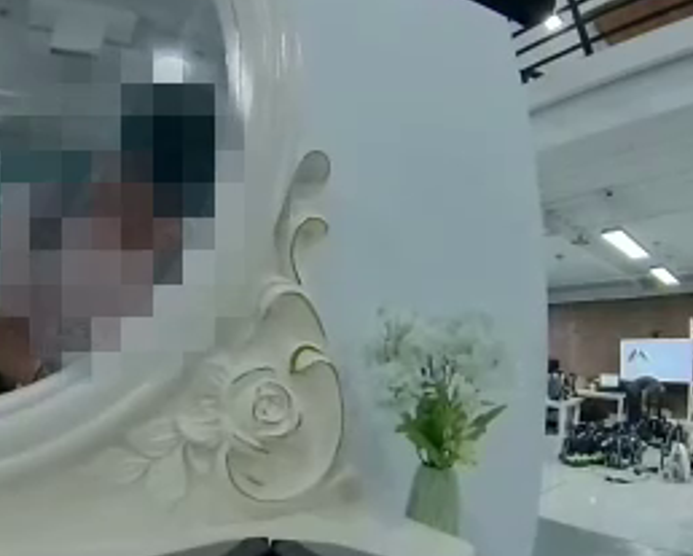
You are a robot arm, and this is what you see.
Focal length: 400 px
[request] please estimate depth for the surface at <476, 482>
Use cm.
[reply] 55 cm
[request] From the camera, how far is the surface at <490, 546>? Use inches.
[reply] 22 in
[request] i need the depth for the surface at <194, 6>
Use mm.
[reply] 357 mm
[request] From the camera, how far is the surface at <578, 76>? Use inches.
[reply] 107 in
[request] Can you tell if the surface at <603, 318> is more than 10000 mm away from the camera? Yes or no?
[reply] No
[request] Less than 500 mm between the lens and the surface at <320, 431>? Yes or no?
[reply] Yes
